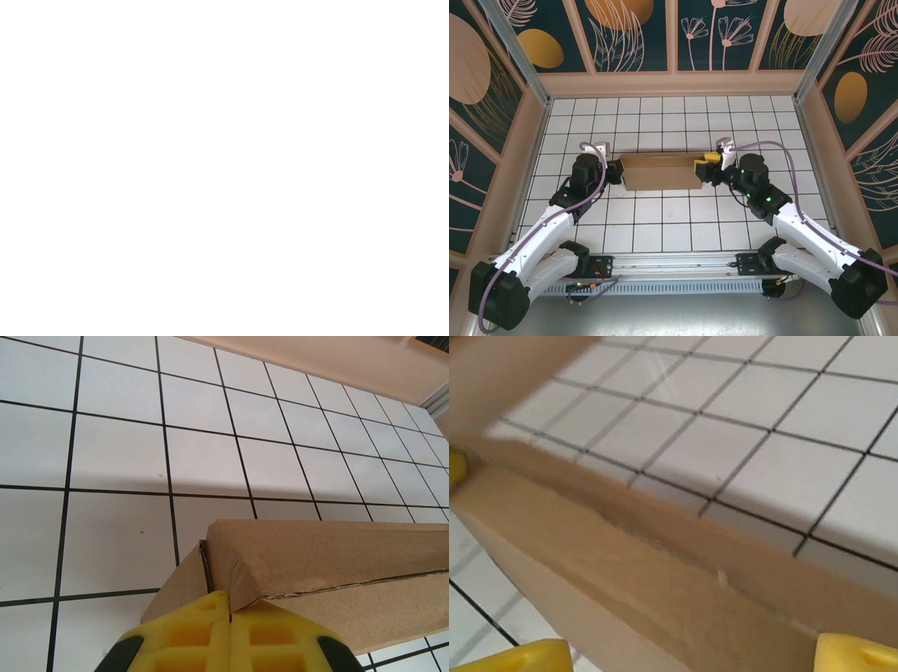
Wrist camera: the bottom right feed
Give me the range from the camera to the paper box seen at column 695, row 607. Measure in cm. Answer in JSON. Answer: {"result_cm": 18.7}
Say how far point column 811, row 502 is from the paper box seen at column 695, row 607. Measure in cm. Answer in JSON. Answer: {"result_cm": 25.4}
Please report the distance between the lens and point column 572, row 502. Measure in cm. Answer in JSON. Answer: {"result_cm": 25.3}
